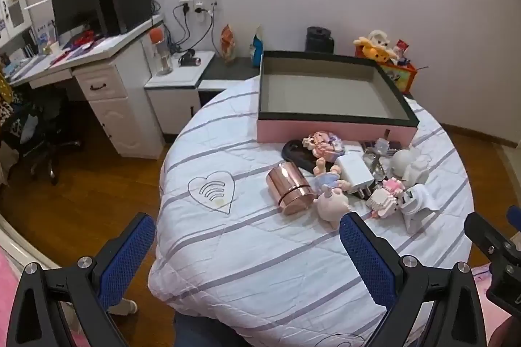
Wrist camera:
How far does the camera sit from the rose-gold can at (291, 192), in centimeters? Maybe 25.3 cm.
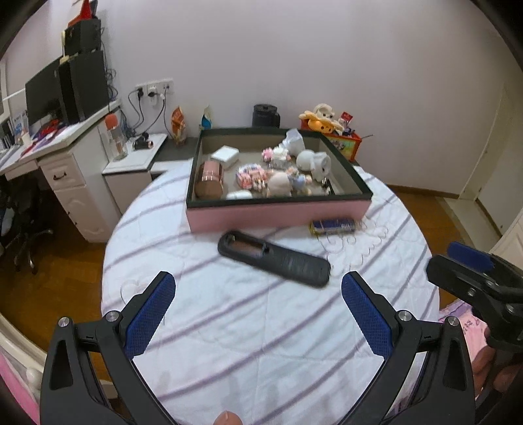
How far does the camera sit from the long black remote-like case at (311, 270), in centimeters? Maybe 24.1 cm.
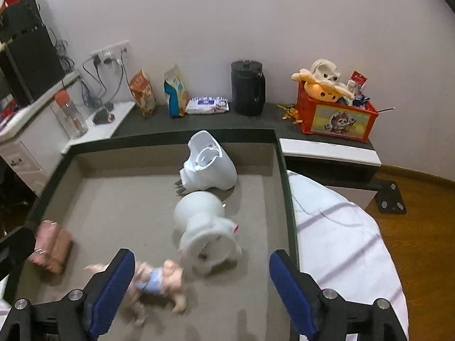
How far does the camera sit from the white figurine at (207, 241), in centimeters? Maybe 15.5 cm.
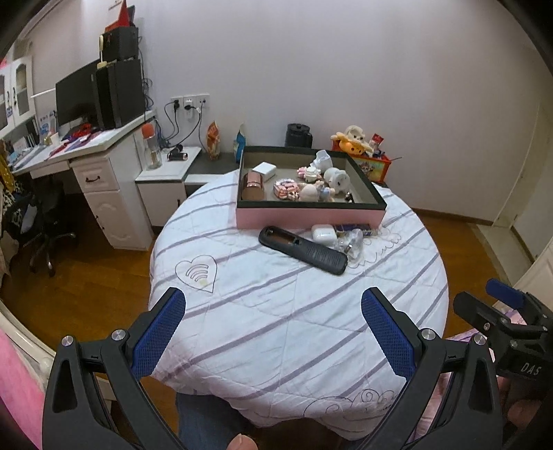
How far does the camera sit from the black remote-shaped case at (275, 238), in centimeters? Maybe 35.3 cm.
